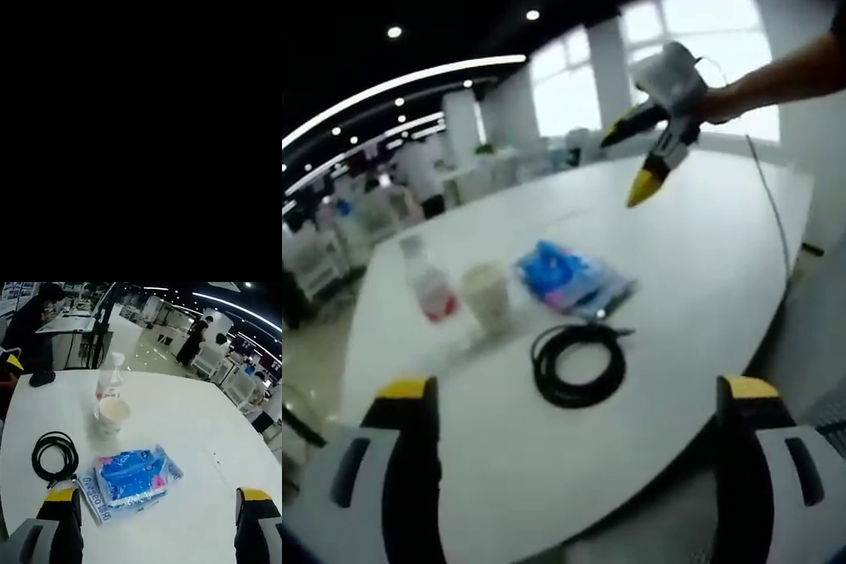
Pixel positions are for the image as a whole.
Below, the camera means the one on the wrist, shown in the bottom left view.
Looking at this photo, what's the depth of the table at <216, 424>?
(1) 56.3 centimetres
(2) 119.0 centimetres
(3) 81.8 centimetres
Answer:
1
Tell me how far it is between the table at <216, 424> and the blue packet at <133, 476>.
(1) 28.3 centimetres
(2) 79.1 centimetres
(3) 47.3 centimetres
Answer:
3
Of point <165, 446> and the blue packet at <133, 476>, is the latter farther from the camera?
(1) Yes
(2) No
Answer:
2
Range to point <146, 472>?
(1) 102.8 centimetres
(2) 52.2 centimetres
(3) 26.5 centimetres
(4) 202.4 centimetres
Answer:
3
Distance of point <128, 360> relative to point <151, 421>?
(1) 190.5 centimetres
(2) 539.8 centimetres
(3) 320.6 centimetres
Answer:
1
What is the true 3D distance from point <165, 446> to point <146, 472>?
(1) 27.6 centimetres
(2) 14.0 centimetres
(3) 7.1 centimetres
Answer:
2
